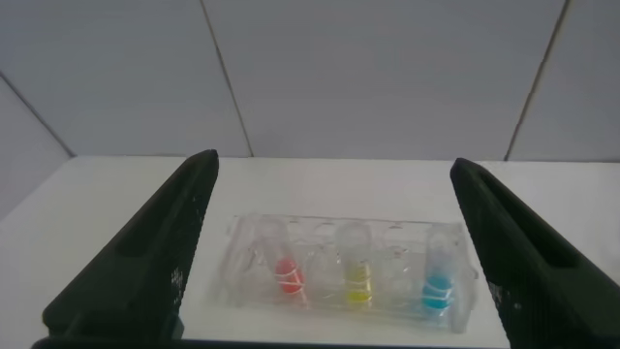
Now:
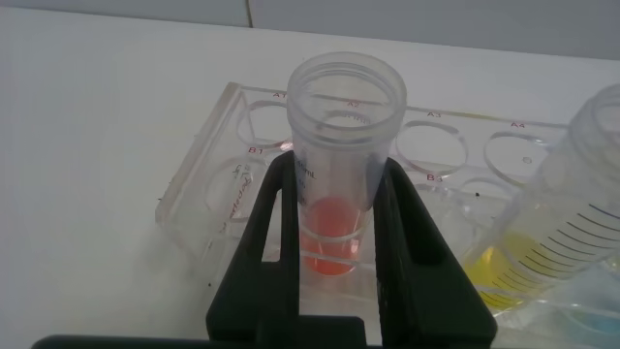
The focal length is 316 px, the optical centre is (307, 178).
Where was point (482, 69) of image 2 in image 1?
[376, 177]
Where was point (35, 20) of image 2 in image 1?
[120, 170]
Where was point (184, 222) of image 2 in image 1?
[218, 281]
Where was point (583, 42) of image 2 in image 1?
[430, 156]
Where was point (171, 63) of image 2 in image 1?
hidden
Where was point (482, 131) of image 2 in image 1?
[370, 216]
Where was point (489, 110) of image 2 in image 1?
[376, 202]
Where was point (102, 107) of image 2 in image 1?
hidden
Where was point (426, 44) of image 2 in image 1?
[347, 163]
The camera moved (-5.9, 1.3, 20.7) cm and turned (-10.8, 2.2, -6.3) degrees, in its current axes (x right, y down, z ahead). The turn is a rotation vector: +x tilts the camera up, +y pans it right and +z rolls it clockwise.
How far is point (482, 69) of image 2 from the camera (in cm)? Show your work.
Match in image 1: (376, 177)
Lens distortion: small
Without the rotation = (376, 177) rotated by (10.8, -2.2, 6.3) degrees = (367, 124)
Shift in x = 367 - 482 = -115 px
Pixels from centre = 367 - 307 = 60 px
Depth = (focal length * move right - pixels from centre * move ahead) / shift = (316 * (-5.9) - 60 * 20.7) / (-115) = (-1864.4 - 1242) / (-115) = -3106.4 / (-115) = 27.0 cm
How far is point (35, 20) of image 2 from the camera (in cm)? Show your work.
Match in image 1: (120, 170)
Lens distortion: small
Without the rotation = (120, 170) rotated by (10.8, -2.2, 6.3) degrees = (103, 86)
Shift in x = 103 - 35 = 68 px
Pixels from centre = 103 - 307 = -204 px
Depth = (focal length * move right - pixels from centre * move ahead) / shift = (316 * (-5.9) - (-204) * 20.7) / 68 = (-1864.4 - (-4222.8)) / 68 = 2358.4 / 68 = 34.7 cm
